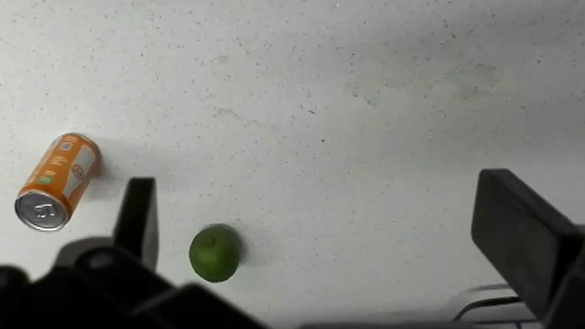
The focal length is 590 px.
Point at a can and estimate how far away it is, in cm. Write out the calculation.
Position in the image: (65, 173)
Edge pixels: (30, 226), (88, 139)
Size in the image = sqrt((88 - 30)^2 + (226 - 139)^2) = 105 px
Actual size ≈ 11.3 cm
Depth = focal length * actual size / size in the image = 590 * 11.3 / 105 = 63.5 cm
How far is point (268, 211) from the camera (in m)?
0.674
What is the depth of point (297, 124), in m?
0.608
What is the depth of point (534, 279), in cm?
13.2
